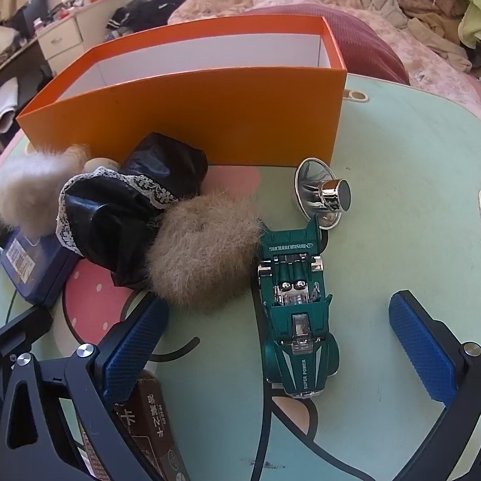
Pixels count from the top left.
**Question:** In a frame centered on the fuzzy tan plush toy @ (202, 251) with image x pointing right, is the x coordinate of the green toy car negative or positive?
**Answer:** positive

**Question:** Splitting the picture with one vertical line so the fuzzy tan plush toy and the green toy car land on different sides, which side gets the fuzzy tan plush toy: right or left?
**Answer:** left

